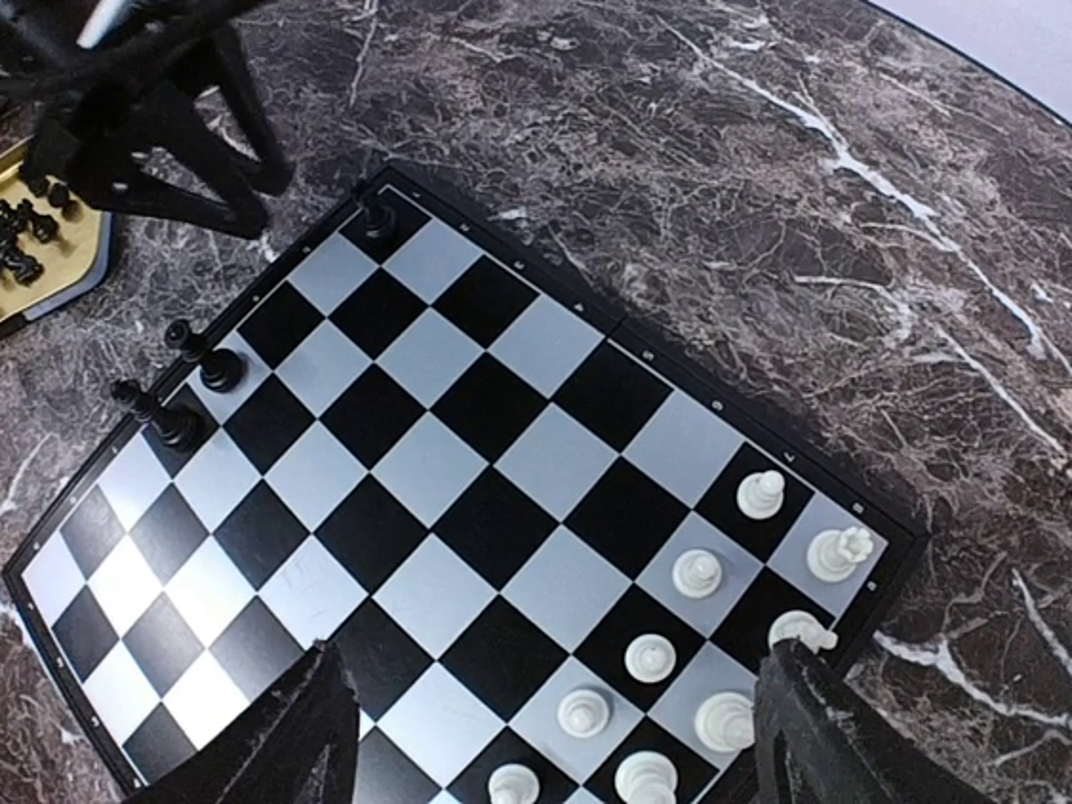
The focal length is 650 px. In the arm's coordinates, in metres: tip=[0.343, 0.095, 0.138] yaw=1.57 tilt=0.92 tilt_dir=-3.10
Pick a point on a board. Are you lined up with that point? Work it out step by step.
Board: at (459, 469)
Going straight down, the gripper lands at: (579, 668)
Offset right in the picture ≈ -0.041 m
Offset up in the picture ≈ 0.069 m
Picture right, in the arm's axes = (cos(yaw), sin(yaw)) = (cos(1.57), sin(1.57)) = (0.001, 1.000)
Picture up, in the arm's axes = (-sin(yaw), cos(yaw)) = (-1.000, 0.001)
Move = offset right · picture right + offset up · picture up = -0.041 · (0.001, 1.000) + 0.069 · (-1.000, 0.001) = (-0.069, -0.041) m
Target = tip + move = (0.343, 0.095) + (-0.069, -0.041) = (0.274, 0.054) m
Length of the move = √((-0.069)² + (-0.041)²) = 0.080 m
Lined up (within 0.02 m)? 0.080 ≥ 0.02, so no
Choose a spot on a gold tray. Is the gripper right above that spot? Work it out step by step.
Gold tray: at (69, 256)
Going straight down, the gripper lands at: (579, 668)
Offset right in the picture ≈ -0.301 m
Offset up in the picture ≈ 0.200 m
Picture right, in the arm's axes = (cos(yaw), sin(yaw)) = (cos(1.57), sin(1.57)) = (0.001, 1.000)
Picture up, in the arm's axes = (-sin(yaw), cos(yaw)) = (-1.000, 0.001)
Move = offset right · picture right + offset up · picture up = -0.301 · (0.001, 1.000) + 0.200 · (-1.000, 0.001) = (-0.200, -0.301) m
Target = tip + move = (0.343, 0.095) + (-0.200, -0.301) = (0.143, -0.206) m
Length of the move = √((-0.200)² + (-0.301)²) = 0.361 m
Lined up (within 0.02 m)? 0.361 ≥ 0.02, so no
